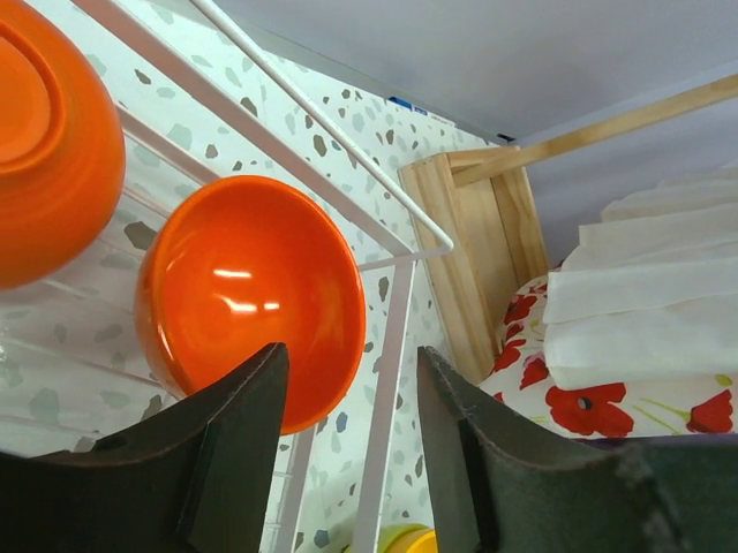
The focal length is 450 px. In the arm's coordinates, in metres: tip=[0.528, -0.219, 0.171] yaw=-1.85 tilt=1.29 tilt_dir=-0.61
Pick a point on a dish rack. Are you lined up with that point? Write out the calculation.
Dish rack: pixel (373, 494)
Spot straight below the gripper: (150, 379)
Offset right in the picture ≈ 0.071 m
Offset up in the picture ≈ -0.057 m
Picture right, in the arm's axes = (cos(yaw), sin(yaw)) = (cos(-1.85), sin(-1.85)) = (-0.276, -0.961)
Picture up, in the arm's axes = (-sin(yaw), cos(yaw)) = (0.961, -0.276)
Move = offset right × picture right + offset up × picture up = 0.071 × (-0.276, -0.961) + (-0.057) × (0.961, -0.276) = (-0.074, -0.052) m
Target = tip + move = (0.528, -0.219) + (-0.074, -0.052) = (0.454, -0.271) m
Length of the move = √((-0.074)² + (-0.052)²) = 0.090 m
Lined up (within 0.02 m)? 0.090 ≥ 0.02, so no
